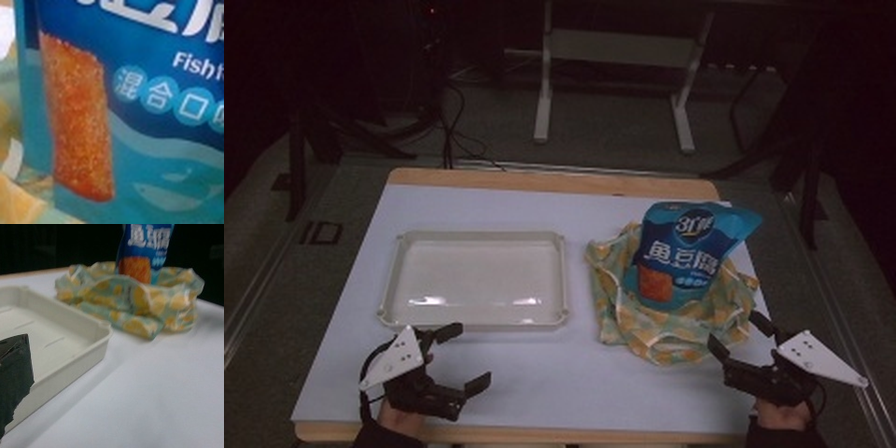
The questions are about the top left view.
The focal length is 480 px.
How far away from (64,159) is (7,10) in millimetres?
377

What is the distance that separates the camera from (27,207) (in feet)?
0.656

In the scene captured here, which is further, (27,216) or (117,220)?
(117,220)

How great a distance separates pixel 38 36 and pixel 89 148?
0.068m

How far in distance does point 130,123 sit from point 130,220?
53 millimetres

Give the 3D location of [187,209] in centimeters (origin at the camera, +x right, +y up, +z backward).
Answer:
(3.5, -4.5, -21.8)

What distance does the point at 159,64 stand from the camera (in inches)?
7.84

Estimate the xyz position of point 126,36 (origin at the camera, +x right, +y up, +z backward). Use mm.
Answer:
(6, 31, -202)

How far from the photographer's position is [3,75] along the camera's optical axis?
0.907 feet

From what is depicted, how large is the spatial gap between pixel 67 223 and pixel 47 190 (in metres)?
0.104

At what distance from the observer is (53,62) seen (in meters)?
0.236

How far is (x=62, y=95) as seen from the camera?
234 mm

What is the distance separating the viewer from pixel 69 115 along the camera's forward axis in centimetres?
23.4

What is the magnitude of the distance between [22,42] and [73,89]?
54 mm

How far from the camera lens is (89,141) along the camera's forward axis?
228 millimetres

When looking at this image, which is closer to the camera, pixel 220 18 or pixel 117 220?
pixel 220 18

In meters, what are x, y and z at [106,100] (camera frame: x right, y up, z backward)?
(-0.003, 0.005, -0.213)

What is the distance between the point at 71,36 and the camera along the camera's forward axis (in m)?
0.222

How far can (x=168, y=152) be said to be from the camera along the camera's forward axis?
203 mm

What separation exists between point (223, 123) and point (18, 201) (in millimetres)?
93
